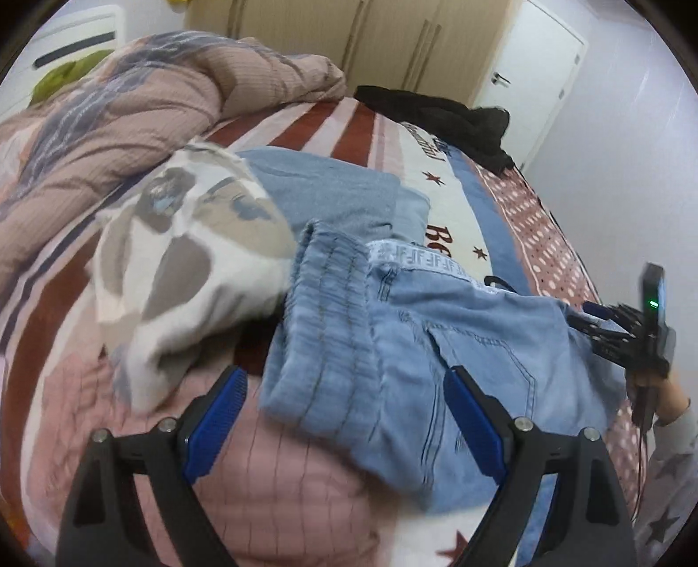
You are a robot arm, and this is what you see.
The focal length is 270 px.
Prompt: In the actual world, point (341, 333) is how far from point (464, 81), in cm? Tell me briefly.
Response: 196.6 cm or so.

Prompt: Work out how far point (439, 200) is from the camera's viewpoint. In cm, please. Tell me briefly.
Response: The depth is 45.9 cm.

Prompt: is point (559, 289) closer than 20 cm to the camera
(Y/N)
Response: N

